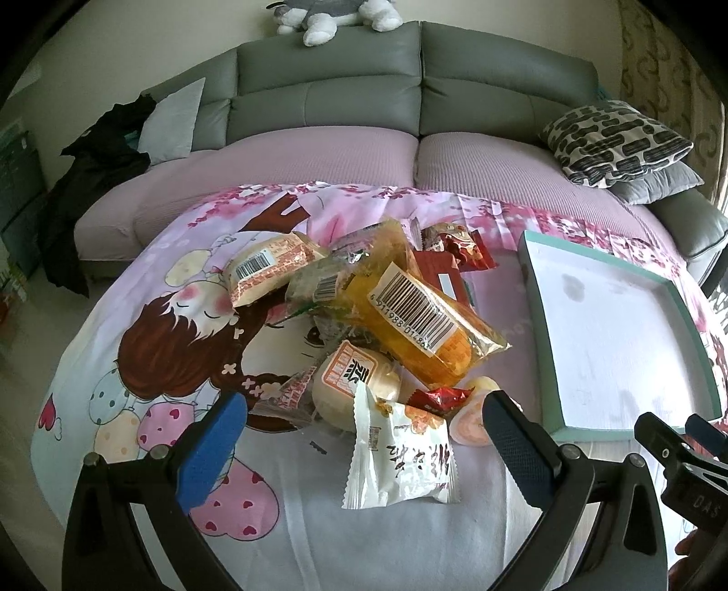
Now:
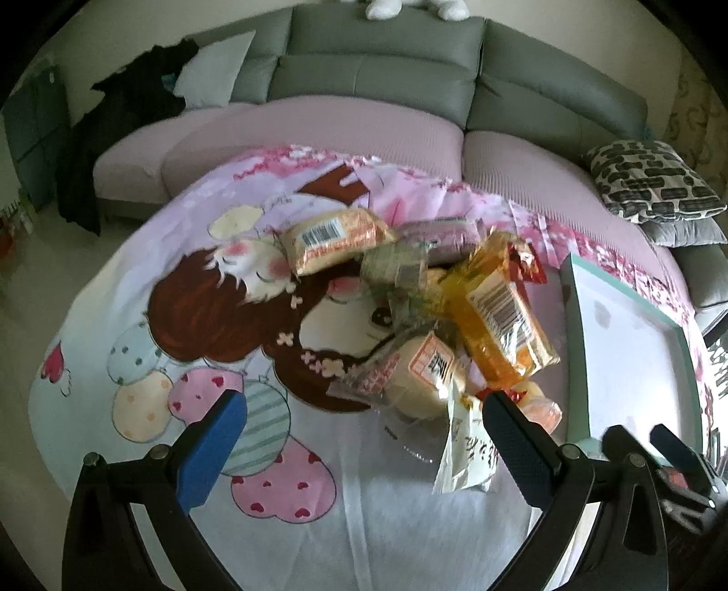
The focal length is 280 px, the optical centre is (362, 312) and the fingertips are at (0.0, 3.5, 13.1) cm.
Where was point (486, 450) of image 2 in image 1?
[426, 458]
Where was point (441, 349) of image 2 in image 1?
[359, 356]
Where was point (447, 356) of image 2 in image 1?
[368, 362]
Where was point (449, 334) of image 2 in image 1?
[370, 340]
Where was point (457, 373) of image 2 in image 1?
[384, 379]
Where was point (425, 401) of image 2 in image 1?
[343, 412]
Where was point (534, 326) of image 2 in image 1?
[458, 314]
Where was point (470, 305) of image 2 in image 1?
[371, 305]
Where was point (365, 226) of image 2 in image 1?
[293, 250]
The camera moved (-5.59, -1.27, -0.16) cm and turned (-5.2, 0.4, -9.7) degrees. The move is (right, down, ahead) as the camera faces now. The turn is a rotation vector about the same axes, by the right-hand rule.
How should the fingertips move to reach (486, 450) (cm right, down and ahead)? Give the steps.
Same point in image 1: (426, 458)
Lens distortion: too large to triangulate
Estimated depth ≈ 14.6 cm
Right of the camera ≈ 7.7 cm
Down from the camera ≈ 8.5 cm
From the fingertips = (right, down, depth) − fingertips = (7.7, 8.5, 14.6) − (0.0, 3.5, 13.1) = (7.7, 5.0, 1.5) cm
Would closing now pinch that exact spot? no
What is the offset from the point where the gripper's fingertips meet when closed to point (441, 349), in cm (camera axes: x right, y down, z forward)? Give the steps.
Same point in image 1: (359, 356)
Lens distortion: small
Corrected for the turn = (359, 356) rotated by (5.2, -0.4, 9.7) degrees = (352, 329)
Shift in x = 352 − 441 = -89 px
Pixels from centre = 352 − 362 = -10 px
Depth = (focal length × move right − pixels from centre × move ahead) ÷ shift = (280 × (-5.59) − (-10) × (-0.16)) ÷ (-89) = (-1565.2 − 1.6) ÷ (-89) = -1566.8 ÷ (-89) = 17.6 cm
Right of the camera ≈ 5.1 cm
Down from the camera ≈ 2.4 cm
From the fingertips = (right, down, depth) − fingertips = (5.1, 2.4, 17.6) − (0.0, 3.5, 13.1) = (5.1, -1.1, 4.5) cm
Would closing now pinch that exact spot? no
